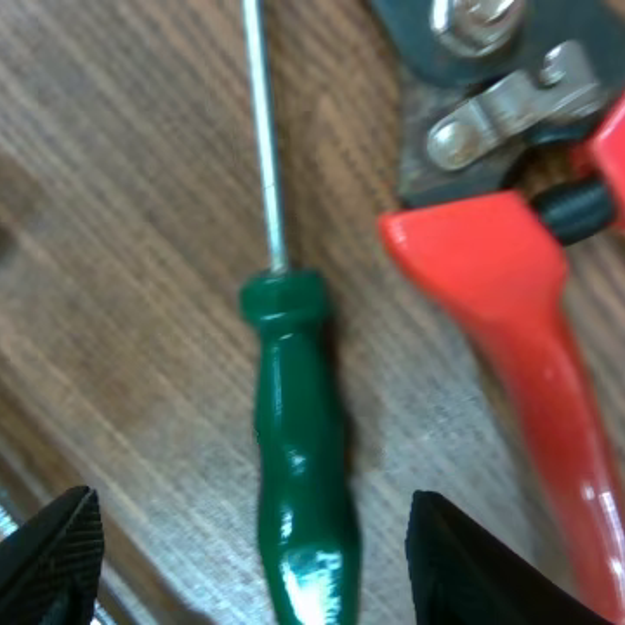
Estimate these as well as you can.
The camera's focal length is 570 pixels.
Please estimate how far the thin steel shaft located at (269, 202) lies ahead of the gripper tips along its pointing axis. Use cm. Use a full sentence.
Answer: Moving straight along its axis, the tool tip reaches the level of the thin steel shaft located at (269, 202) after 2.5 centimetres.
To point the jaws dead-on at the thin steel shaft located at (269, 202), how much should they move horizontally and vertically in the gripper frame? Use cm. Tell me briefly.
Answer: It's 0.3 centimetres right and 4.8 centimetres up.
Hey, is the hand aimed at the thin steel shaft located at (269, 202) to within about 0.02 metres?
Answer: Nope.
